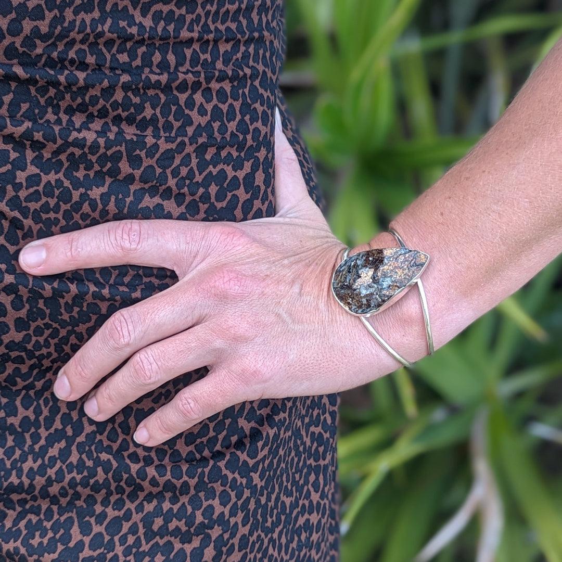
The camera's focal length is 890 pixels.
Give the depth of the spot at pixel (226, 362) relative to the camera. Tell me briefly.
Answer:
402 mm or so.
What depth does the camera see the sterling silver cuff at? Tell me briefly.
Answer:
That's 397 mm.
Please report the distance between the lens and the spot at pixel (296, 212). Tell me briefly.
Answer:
432 mm.
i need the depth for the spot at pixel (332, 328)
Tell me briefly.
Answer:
The depth is 409 mm.
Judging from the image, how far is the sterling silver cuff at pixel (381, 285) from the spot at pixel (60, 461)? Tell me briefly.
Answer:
Roughly 163 mm in a straight line.
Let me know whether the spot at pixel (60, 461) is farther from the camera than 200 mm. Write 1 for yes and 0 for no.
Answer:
1
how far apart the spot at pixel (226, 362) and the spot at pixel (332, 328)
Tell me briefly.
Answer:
Looks like 51 mm.
